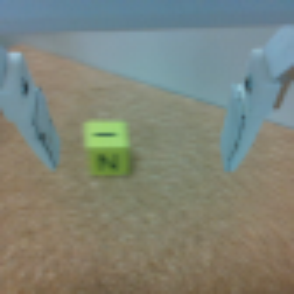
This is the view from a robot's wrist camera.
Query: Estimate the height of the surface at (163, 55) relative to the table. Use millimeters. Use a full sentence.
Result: Measured up from the table, the surface at (163, 55) is at 29 millimetres.
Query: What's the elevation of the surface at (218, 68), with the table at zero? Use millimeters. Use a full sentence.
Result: Relative to the table, the height of the surface at (218, 68) is 29 millimetres.
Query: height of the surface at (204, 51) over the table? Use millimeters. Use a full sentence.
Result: Measured up from the table, the surface at (204, 51) is at 42 millimetres.
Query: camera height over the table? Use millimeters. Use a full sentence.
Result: The lens's height over the table is 252 millimetres.
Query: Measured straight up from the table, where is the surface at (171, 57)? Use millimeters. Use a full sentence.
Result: Relative to the table, the height of the surface at (171, 57) is 28 millimetres.
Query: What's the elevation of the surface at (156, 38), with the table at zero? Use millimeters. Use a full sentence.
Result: The surface at (156, 38) is 43 millimetres above the table.
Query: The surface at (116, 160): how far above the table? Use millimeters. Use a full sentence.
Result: Relative to the table, the height of the surface at (116, 160) is 19 millimetres.
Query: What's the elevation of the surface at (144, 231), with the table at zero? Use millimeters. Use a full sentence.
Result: The surface at (144, 231) is 0 millimetres above the table.
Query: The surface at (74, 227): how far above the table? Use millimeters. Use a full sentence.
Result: The surface at (74, 227) is 0 millimetres above the table.
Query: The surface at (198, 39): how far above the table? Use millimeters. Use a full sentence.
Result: Measured up from the table, the surface at (198, 39) is at 51 millimetres.
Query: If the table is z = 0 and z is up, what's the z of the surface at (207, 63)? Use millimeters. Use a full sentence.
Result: The surface at (207, 63) is 31 millimetres above the table.
